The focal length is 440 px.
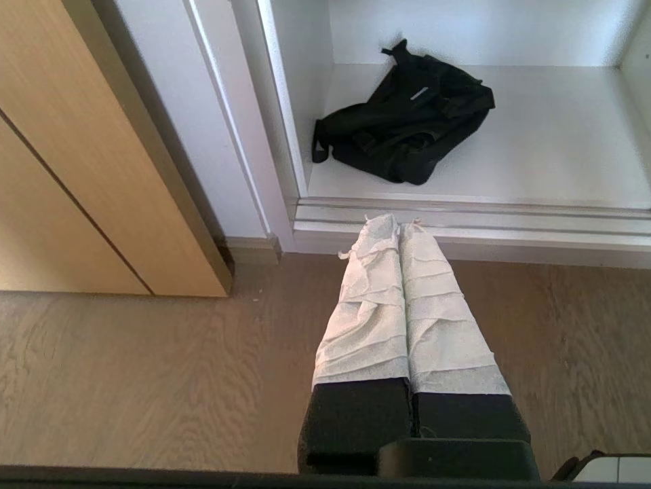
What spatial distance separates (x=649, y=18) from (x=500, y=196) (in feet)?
1.904

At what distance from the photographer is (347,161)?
965mm

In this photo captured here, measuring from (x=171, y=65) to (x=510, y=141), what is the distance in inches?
29.29

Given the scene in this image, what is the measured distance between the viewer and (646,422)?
685 mm

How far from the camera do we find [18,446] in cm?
78.5

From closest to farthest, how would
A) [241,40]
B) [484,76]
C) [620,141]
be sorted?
1. [241,40]
2. [620,141]
3. [484,76]

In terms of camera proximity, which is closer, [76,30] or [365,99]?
[76,30]

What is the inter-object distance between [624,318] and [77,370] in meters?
1.043

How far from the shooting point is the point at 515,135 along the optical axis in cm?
100.0

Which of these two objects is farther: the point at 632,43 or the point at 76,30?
the point at 632,43

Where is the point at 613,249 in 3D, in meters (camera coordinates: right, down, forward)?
(0.564, 0.010, 0.820)

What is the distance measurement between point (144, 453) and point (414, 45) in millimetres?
1107

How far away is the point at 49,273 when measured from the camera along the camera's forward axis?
2.861 ft

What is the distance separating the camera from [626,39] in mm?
1059

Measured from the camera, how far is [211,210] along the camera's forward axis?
84.3 cm

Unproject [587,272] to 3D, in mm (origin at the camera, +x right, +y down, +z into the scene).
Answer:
(533, 57, 856)

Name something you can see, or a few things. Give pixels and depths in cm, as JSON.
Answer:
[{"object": "wood floor", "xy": [120, 380], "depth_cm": 82.6}]

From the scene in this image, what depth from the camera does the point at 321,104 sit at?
107.1 cm
